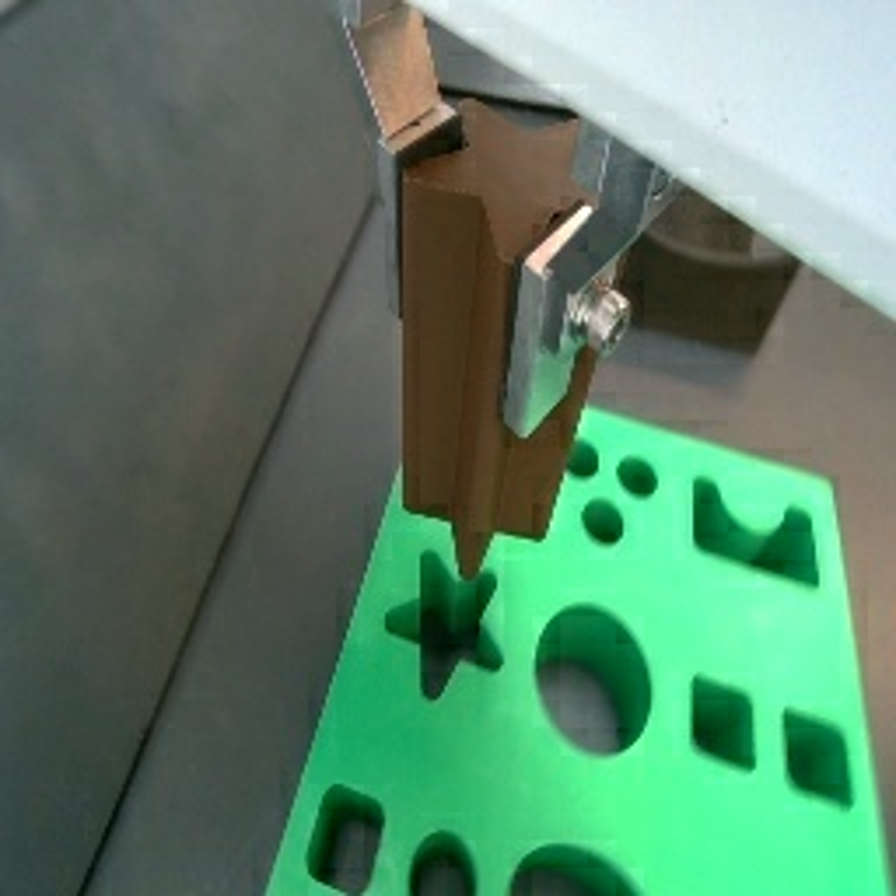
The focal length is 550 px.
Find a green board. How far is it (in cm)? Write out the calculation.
Pixel: (656, 694)
Edges: (344, 652), (852, 652)
Apparent size = 852 − 344 = 508 px
Physical size ≈ 23.5 cm
Depth = focal length × physical size ÷ apparent size = 550 × 23.5 ÷ 508 = 25.4 cm
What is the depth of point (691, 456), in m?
0.304
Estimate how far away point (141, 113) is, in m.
0.333
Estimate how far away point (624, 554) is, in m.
0.275
